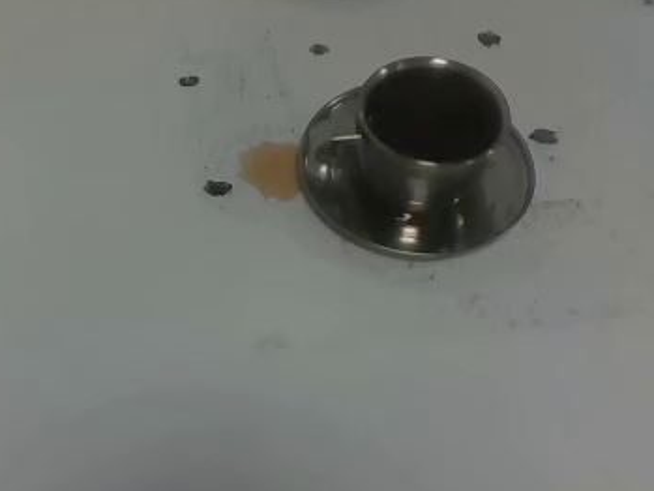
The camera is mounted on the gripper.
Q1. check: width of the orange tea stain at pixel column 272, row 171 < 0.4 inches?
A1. no

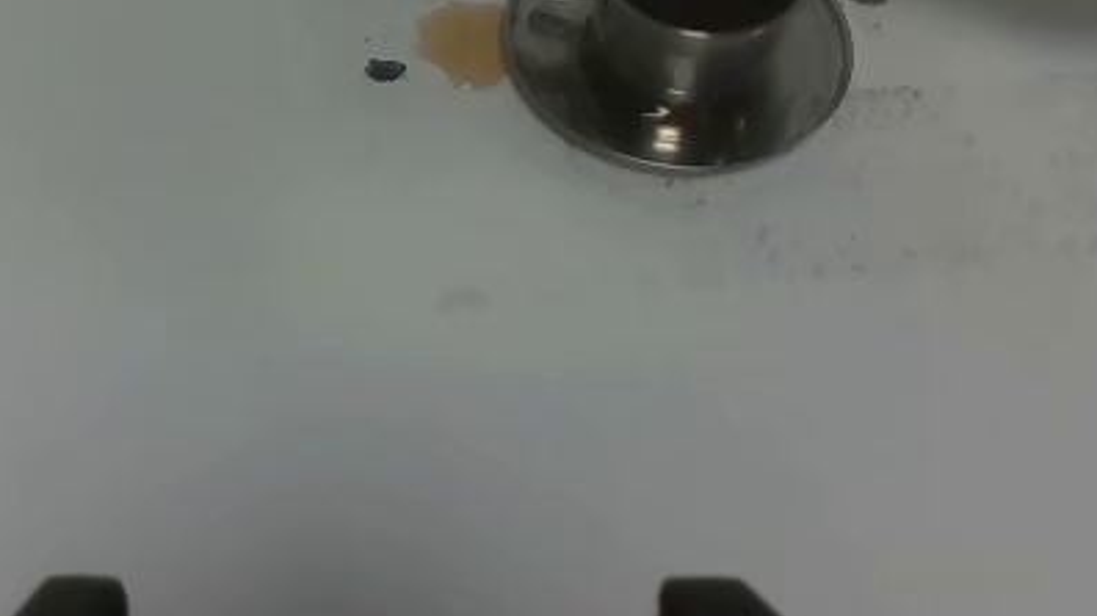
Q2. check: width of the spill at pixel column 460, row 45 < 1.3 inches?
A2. yes

